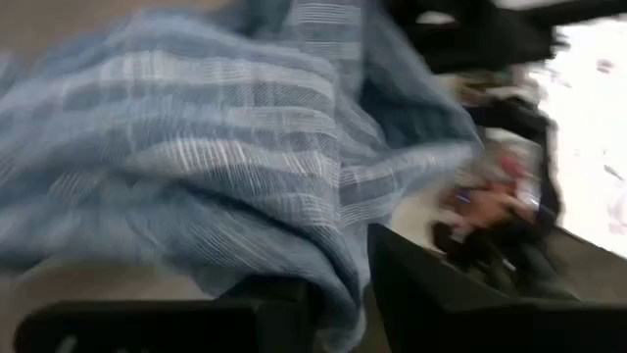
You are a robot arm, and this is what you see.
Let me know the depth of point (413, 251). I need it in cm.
About 8.1 cm.
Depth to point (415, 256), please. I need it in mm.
About 78 mm.
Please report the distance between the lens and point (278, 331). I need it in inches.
About 1.7 in.
